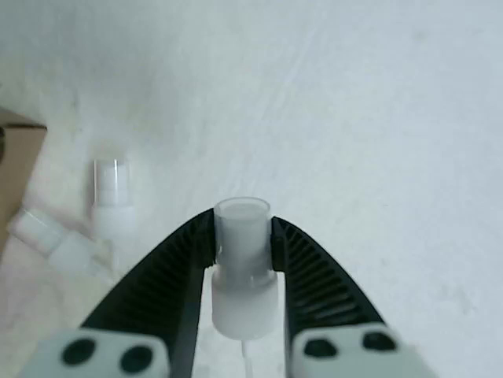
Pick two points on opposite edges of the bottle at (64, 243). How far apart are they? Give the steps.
True span ≈ 2.2 cm
Endpoints: (52, 265), (72, 230)
Apparent span = √((72 - 52)² + (265 - 230)²) = 40 px
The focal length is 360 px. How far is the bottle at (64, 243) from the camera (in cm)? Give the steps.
Distance from the camera = focal length × true span / apparent span = 360 × 2.2 / 40 = 19.8 cm
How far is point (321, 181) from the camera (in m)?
0.23
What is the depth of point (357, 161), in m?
0.23
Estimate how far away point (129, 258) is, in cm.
20.7
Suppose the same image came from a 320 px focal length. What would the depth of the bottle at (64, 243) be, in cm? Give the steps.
Distance from the camera = focal length × true span / apparent span = 320 × 2.2 / 40 = 17.6 cm
